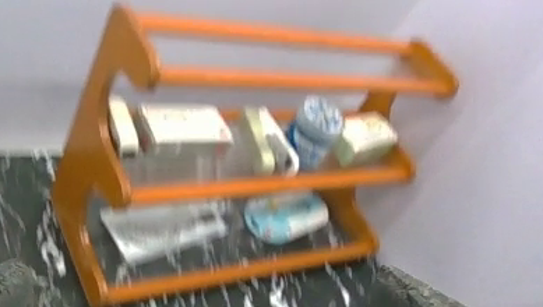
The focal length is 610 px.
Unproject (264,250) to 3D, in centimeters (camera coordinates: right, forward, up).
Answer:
(-1.2, 90.1, -14.6)

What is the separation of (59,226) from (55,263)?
5.8 centimetres

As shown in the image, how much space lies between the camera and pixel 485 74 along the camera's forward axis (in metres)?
0.914

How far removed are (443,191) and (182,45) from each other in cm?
45.8

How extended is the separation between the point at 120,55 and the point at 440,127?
55.0 cm

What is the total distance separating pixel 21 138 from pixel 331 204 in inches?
20.32

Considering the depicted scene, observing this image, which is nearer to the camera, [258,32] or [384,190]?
[258,32]

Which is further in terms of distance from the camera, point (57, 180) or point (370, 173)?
point (370, 173)

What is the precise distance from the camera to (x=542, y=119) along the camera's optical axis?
0.849 meters

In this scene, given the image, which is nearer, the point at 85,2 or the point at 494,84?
the point at 85,2

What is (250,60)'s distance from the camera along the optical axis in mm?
882

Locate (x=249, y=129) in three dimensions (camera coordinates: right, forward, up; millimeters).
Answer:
(-31, 792, 30)

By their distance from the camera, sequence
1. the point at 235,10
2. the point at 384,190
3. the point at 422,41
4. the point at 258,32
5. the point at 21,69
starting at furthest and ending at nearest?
the point at 384,190, the point at 422,41, the point at 235,10, the point at 21,69, the point at 258,32

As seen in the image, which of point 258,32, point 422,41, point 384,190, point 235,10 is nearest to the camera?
point 258,32

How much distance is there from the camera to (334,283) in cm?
92.6

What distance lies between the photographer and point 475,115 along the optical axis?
0.921 metres

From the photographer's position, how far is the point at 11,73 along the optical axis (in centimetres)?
73.9

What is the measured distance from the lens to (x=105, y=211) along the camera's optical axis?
2.554ft

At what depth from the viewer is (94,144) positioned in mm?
668

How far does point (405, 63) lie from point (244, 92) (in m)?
0.253

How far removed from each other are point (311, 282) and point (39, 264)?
402mm

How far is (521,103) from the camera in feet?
2.859

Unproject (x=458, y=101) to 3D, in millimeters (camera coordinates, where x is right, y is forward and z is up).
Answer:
(277, 944, 76)
